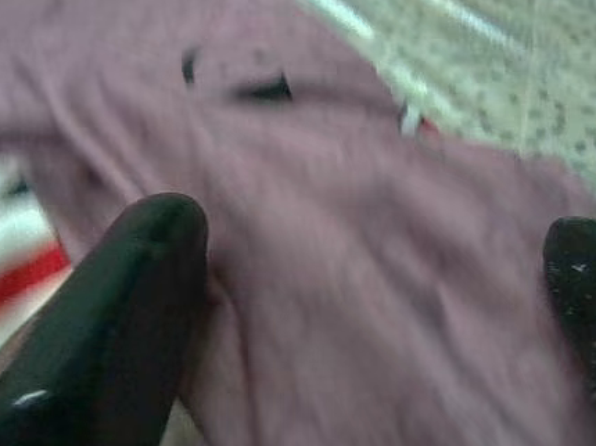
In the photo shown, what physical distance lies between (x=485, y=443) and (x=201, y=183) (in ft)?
0.249

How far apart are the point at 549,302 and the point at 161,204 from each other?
65mm

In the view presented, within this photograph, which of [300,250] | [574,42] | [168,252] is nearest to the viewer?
[168,252]

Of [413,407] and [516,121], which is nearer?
[413,407]

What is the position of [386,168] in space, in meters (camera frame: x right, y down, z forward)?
(0.018, -0.011, 0.113)

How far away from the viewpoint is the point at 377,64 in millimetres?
366

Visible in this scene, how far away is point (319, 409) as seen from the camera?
9.2 centimetres

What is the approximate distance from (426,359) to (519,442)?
1.8 centimetres

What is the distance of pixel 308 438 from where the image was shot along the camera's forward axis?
3.56 inches

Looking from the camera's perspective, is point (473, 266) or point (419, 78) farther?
point (419, 78)

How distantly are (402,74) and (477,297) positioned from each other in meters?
0.283

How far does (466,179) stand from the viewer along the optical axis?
112 millimetres

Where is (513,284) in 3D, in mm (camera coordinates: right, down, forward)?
(37, 11, 95)

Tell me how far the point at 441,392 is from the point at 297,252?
0.036 m

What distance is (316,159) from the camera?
11.8cm

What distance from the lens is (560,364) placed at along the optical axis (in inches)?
3.41

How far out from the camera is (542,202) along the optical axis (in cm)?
11.4

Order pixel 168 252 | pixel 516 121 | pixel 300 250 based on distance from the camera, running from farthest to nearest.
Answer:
pixel 516 121 > pixel 300 250 > pixel 168 252

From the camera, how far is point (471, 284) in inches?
3.82

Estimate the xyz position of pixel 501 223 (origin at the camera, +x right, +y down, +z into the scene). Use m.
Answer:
(0.038, 0.000, 0.103)

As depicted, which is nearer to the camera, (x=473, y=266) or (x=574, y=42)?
(x=473, y=266)

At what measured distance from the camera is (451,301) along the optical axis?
9.7 cm
